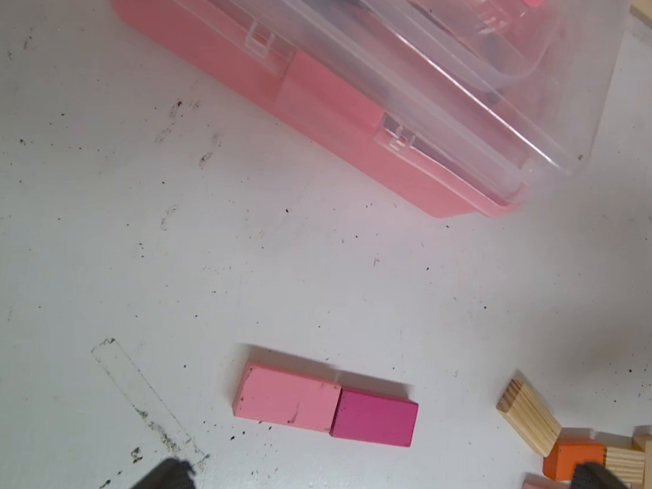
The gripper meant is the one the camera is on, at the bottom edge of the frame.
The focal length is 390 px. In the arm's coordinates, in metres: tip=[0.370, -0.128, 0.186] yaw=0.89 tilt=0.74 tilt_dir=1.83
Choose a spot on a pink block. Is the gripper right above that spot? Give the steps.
Pink block: pixel (282, 397)
Where the gripper would land: (260, 377)
Error right in the image ≈ 0.014 m
Error up in the image ≈ -0.012 m
Image right, in the arm's axes = (cos(yaw), sin(yaw)) = (cos(0.89), sin(0.89)) = (0.629, 0.777)
Image up, in the arm's axes = (-sin(yaw), cos(yaw)) = (-0.777, 0.629)
Move = error right * image right + error up * image up = 0.014 * (0.629, 0.777) + (-0.012) * (-0.777, 0.629) = (0.018, 0.003) m
Goal = tip + move = (0.370, -0.128) + (0.018, 0.003) = (0.388, -0.125) m
Distance to move = sqrt(0.018^2 + 0.003^2) = 0.018 m
Lined up (within 0.02 m)? 0.018 < 0.02, so yes
